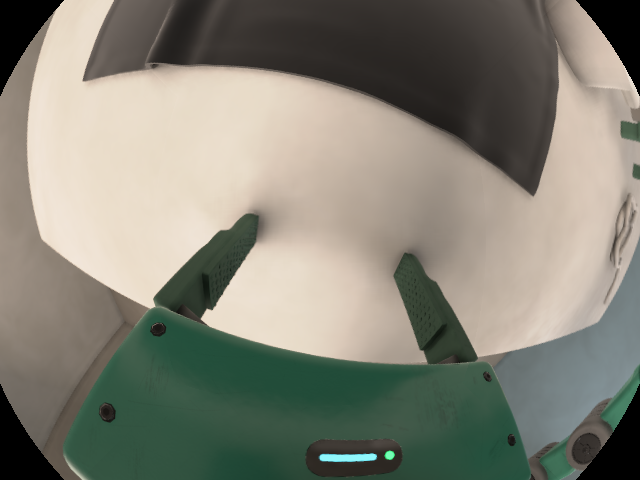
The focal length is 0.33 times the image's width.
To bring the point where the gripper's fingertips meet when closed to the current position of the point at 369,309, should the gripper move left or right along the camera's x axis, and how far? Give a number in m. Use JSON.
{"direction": "right", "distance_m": 0.035}

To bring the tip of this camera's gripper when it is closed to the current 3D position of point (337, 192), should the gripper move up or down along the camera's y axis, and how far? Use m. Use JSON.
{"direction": "up", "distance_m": 0.035}

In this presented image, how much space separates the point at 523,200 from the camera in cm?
11.9

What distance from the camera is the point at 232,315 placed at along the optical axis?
0.183 metres

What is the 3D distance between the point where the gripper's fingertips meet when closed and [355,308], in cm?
6.2

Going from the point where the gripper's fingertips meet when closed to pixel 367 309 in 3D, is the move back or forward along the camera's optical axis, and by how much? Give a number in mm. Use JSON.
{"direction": "forward", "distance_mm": 24}

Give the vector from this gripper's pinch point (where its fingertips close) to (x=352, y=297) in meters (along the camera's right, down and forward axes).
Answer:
(0.019, 0.041, 0.019)

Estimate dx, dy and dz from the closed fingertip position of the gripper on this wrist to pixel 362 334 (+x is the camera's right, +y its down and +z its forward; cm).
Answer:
(3.3, 8.4, 3.9)

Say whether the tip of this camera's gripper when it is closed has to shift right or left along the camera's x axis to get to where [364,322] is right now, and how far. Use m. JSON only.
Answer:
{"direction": "right", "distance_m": 0.032}

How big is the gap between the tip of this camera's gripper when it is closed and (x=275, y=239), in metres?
0.039

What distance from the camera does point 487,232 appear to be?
134 mm

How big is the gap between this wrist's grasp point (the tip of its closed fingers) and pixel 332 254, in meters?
0.006

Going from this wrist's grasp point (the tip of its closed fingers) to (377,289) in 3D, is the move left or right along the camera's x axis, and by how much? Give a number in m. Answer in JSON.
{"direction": "right", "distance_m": 0.038}

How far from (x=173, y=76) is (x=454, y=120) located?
0.195 metres

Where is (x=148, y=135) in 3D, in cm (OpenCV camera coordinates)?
(-13.5, -8.2, 11.3)

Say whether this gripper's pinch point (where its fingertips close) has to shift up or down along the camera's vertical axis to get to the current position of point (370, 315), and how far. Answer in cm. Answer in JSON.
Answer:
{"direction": "down", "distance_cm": 6.0}

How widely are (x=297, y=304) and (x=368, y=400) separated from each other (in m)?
0.140

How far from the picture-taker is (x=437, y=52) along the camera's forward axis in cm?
8.1

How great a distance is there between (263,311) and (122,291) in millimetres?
218

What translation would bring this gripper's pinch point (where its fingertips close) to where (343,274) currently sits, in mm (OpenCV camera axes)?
(10, 20, 10)
